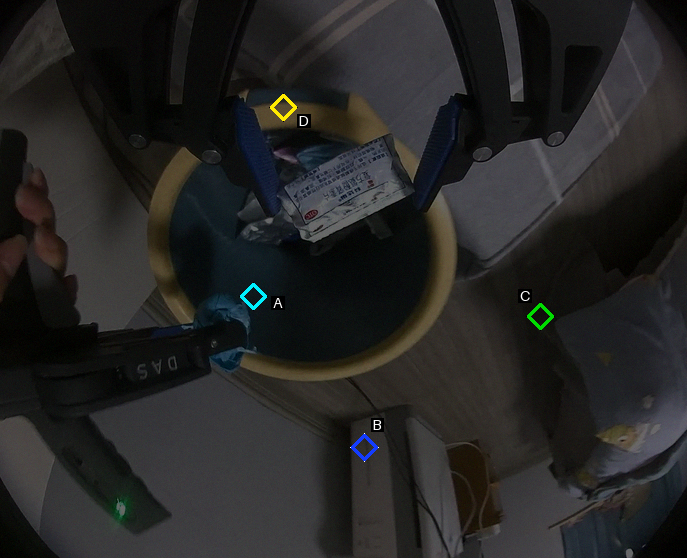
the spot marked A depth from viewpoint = 32.8 cm
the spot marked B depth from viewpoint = 75.4 cm
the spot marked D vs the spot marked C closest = The spot marked D
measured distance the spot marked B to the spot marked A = 70.2 cm
